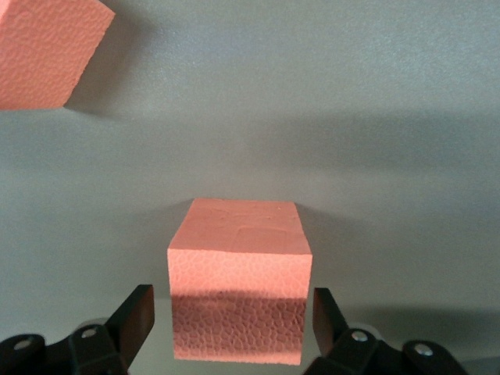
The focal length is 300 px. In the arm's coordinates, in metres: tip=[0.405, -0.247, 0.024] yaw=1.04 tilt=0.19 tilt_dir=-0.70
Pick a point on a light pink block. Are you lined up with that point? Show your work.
Light pink block: pixel (240, 257)
Spot straight below the gripper: (233, 305)
Gap right in the image ≈ 0.007 m
Gap up in the image ≈ 0.046 m
Image right, in the arm's axes = (cos(yaw), sin(yaw)) = (cos(1.04), sin(1.04)) = (0.506, 0.862)
Image up, in the arm's axes = (-sin(yaw), cos(yaw)) = (-0.862, 0.506)
Move = gap right · image right + gap up · image up = 0.007 · (0.506, 0.862) + 0.046 · (-0.862, 0.506) = (-0.036, 0.029) m
Goal = tip + move = (0.405, -0.247) + (-0.036, 0.029) = (0.369, -0.218) m
Length of the move = √((-0.036)² + 0.029²) = 0.046 m
Lined up (within 0.02 m)? 0.046 ≥ 0.02, so no
